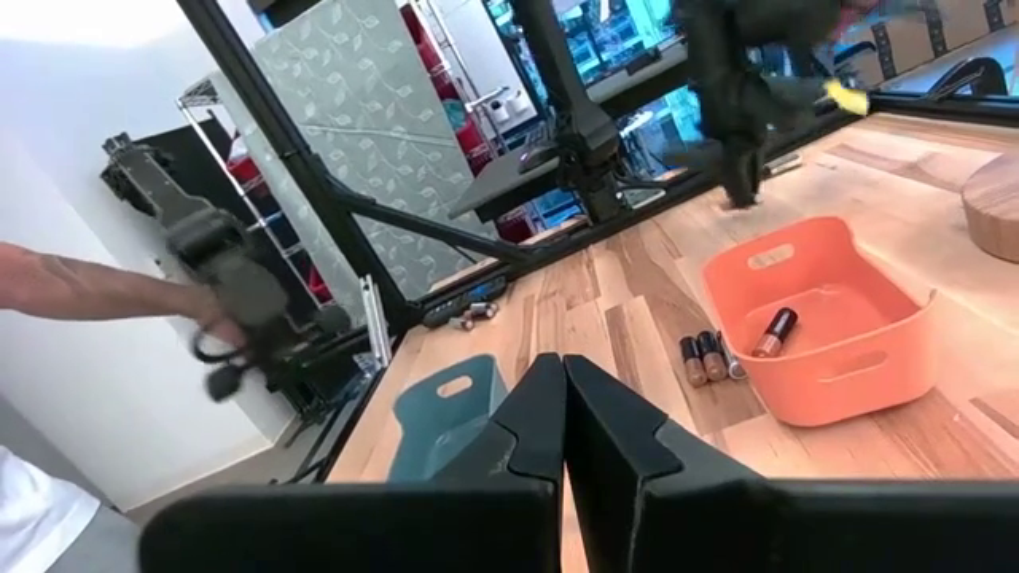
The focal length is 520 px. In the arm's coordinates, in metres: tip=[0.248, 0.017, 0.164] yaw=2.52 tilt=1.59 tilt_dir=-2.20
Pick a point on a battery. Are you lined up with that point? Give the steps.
Battery: at (774, 331)
Spot straight below the gripper: below the image
Offset right in the image ≈ 0.109 m
Offset up in the image ≈ 0.231 m
Image right, in the arm's axes = (cos(yaw), sin(yaw)) = (cos(2.52), sin(2.52)) = (-0.813, 0.582)
Image up, in the arm's axes = (-sin(yaw), cos(yaw)) = (-0.582, -0.813)
Move = offset right * image right + offset up * image up = 0.109 * (-0.813, 0.582) + 0.231 * (-0.582, -0.813) = (-0.223, -0.124) m
Goal = tip + move = (0.248, 0.017) + (-0.223, -0.124) = (0.025, -0.107) m
Length of the move = sqrt((-0.223)^2 + (-0.124)^2) = 0.255 m
Lined up (within 0.02 m)? 0.255 >= 0.02, so no
